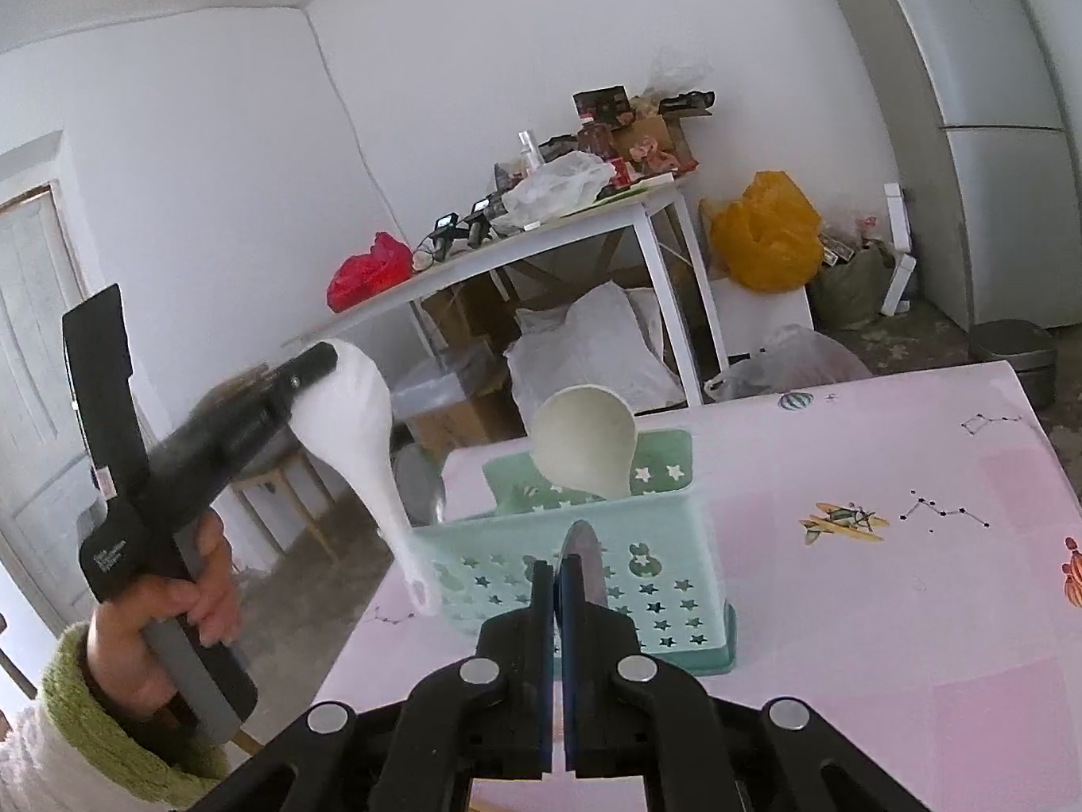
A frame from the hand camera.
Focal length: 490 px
I need the width of the cream plastic scoop.
[A] 2.3 inches [B] 1.4 inches
[A]

Please compute the straight-line distance between the white plastic spoon at x=352, y=414 and the mint-green perforated plastic caddy at x=661, y=575.
[A] 4.5 inches [B] 7.8 inches
[B]

Could you estimate how far the pink-clothed bench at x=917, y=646 is from the camera?
[A] 4.7 inches [B] 15.2 inches [C] 2.6 inches [D] 8.5 inches
[D]

What's the depth to the grey metal spoon at x=417, y=487?
[A] 12.2 inches [B] 7.7 inches
[A]

